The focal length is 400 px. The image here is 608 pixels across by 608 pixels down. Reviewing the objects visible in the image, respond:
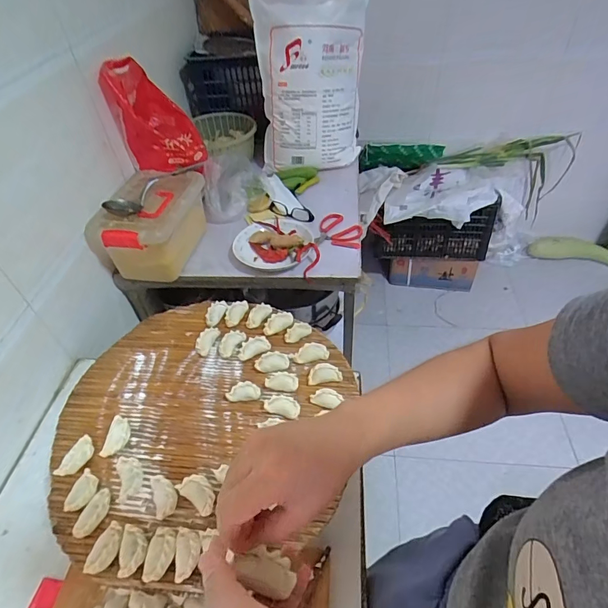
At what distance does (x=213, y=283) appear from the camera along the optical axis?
1.002 metres

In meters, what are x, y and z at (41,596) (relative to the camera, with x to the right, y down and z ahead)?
(-0.376, 0.418, 0.577)

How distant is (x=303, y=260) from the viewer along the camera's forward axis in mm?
993

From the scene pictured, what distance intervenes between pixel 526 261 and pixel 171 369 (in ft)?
6.211

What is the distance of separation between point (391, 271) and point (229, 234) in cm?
103.2

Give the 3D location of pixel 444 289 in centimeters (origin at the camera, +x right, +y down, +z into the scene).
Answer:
(67.6, -7.2, 194.2)

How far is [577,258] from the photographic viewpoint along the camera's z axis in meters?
2.016

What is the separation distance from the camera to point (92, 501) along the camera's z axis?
1.744ft

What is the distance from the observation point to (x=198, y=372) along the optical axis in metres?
0.687

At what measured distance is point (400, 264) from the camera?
1893mm

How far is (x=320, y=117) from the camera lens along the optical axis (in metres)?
1.203

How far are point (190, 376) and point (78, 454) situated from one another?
0.193 m

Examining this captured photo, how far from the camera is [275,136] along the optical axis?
1263 millimetres

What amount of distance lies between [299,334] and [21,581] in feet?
1.807

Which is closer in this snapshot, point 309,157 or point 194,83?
point 309,157

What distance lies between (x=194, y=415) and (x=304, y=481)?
404 millimetres

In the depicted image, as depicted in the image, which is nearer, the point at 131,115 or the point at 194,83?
the point at 131,115

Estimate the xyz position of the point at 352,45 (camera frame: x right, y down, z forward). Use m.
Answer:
(0.144, -0.768, 1.197)

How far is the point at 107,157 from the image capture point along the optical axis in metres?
0.982

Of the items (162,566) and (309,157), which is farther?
(309,157)

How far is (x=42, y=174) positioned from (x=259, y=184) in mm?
541

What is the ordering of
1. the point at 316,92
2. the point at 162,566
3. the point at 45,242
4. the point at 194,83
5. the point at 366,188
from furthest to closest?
the point at 366,188, the point at 194,83, the point at 316,92, the point at 45,242, the point at 162,566

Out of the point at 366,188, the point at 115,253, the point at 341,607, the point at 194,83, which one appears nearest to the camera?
the point at 341,607
